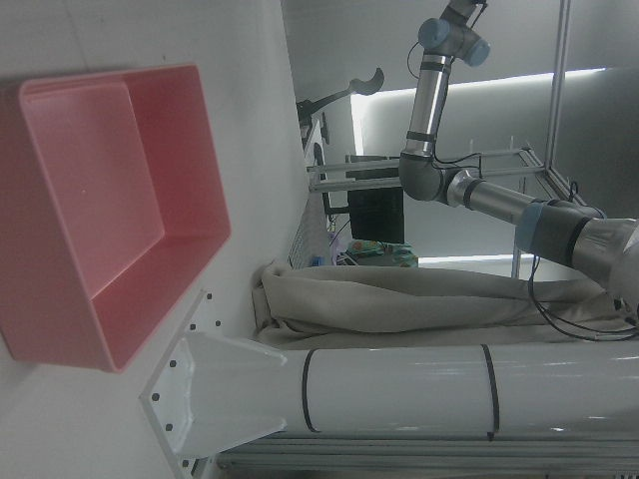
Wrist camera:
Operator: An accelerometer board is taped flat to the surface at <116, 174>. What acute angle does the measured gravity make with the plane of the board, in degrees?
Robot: Roughly 89°.
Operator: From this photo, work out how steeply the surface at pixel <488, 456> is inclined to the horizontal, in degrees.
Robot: Roughly 86°.
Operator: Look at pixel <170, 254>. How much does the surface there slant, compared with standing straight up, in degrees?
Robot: Roughly 2°.
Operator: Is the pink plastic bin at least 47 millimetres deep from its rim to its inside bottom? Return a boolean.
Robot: True
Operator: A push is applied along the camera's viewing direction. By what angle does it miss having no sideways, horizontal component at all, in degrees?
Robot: Roughly 81°.
